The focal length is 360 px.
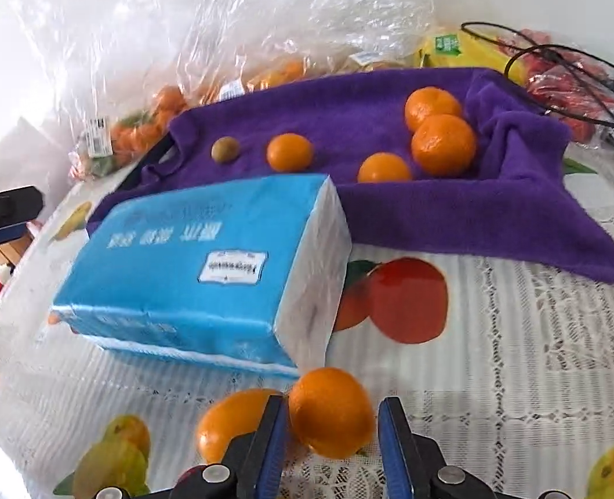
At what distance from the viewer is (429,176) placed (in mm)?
225

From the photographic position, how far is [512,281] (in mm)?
160

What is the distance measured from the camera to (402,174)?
200mm

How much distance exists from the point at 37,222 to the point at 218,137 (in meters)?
0.471

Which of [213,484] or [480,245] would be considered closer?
[213,484]

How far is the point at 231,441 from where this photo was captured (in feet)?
0.287

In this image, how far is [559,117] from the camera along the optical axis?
23.7 cm

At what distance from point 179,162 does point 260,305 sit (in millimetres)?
285

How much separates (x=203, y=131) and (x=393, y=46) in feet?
0.750

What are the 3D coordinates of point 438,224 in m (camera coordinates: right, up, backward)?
(0.067, 0.015, -0.178)

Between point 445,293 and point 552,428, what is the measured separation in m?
0.084

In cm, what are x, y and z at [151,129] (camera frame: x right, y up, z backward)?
(-21.1, 17.2, -44.0)

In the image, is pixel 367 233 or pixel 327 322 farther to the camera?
pixel 367 233

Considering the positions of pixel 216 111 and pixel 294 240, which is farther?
pixel 216 111

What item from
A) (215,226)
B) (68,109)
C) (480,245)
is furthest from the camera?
(68,109)

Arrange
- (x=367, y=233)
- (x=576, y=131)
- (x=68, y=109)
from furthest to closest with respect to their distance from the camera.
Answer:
(x=68, y=109) → (x=576, y=131) → (x=367, y=233)

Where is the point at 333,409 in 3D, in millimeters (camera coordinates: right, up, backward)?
(8, -48, -100)

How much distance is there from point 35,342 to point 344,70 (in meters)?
0.399

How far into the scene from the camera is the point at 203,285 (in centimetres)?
13.4

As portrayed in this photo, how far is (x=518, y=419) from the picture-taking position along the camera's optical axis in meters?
0.114

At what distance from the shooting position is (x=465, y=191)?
16.5 centimetres

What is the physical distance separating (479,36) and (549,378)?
360 mm

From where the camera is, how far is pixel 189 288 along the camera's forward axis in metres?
0.136
